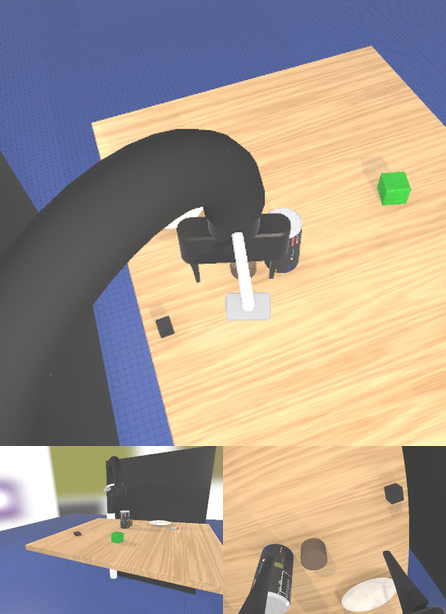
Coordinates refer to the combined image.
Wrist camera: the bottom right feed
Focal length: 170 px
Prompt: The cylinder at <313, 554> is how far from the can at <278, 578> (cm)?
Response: 7.7 centimeters.

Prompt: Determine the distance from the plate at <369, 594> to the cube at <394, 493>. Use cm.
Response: 30.1 centimeters.

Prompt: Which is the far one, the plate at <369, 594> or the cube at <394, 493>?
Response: The plate.

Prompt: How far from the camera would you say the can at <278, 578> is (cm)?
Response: 23.8 centimeters.

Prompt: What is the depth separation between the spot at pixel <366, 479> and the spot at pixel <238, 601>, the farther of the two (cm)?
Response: 13.8 centimeters.

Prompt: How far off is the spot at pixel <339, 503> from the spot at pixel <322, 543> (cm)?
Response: 8.2 centimeters.

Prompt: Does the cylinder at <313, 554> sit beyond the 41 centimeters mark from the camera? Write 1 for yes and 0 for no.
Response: 0

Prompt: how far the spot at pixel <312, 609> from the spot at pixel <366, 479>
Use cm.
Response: 38.5 centimeters.

